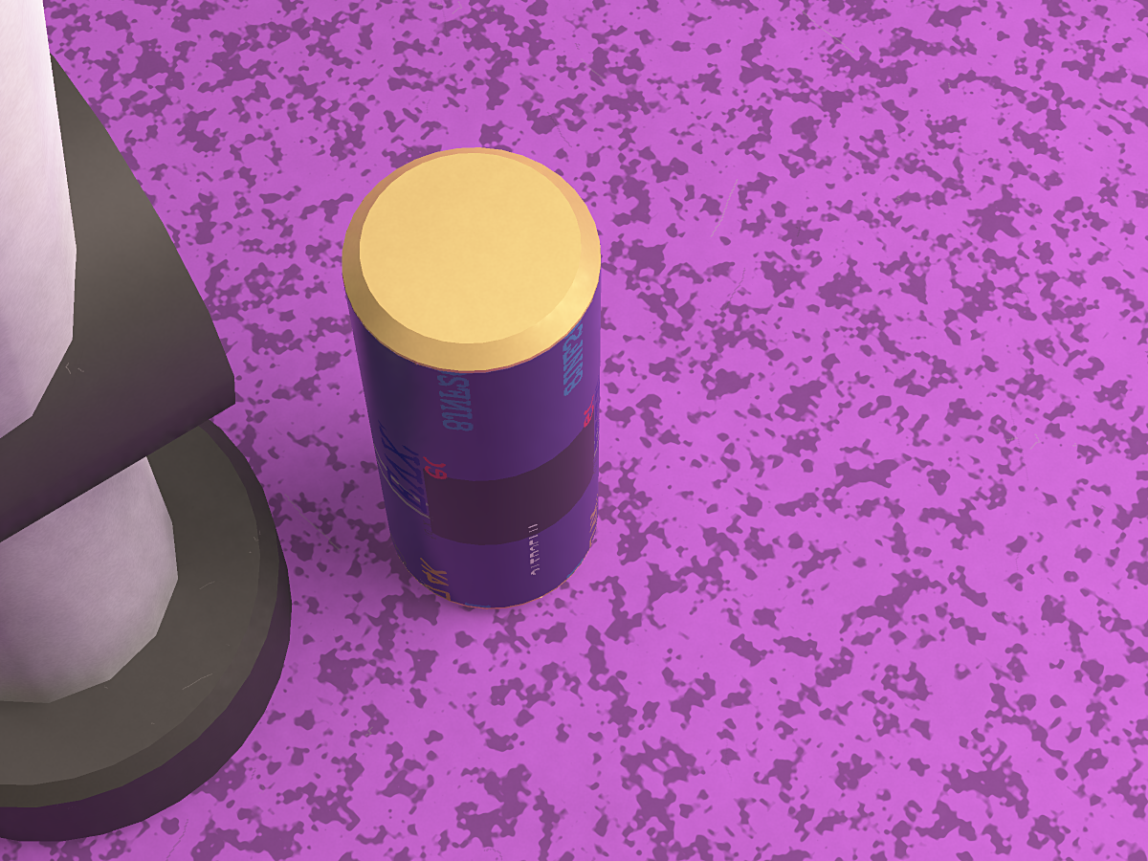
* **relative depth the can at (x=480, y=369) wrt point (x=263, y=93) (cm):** -18.7
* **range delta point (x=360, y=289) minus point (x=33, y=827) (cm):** -7.2
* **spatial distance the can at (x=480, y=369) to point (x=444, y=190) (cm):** 4.0
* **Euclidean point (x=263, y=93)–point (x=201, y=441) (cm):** 13.1
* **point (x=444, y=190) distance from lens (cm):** 47.4
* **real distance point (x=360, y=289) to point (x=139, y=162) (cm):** 19.3
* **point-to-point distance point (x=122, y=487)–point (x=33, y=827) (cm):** 10.0
